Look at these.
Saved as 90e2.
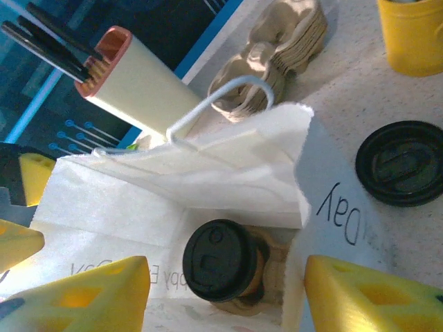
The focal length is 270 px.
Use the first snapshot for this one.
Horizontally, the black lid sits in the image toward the right.
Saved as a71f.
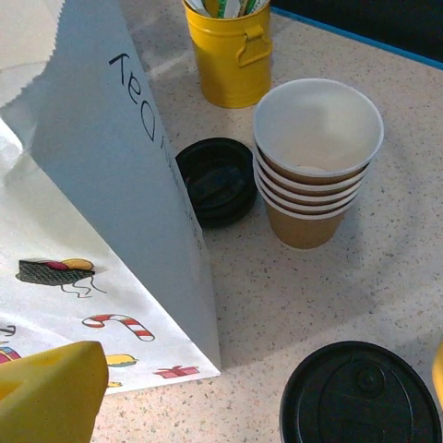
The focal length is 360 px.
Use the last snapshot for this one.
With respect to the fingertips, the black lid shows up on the right side of the frame.
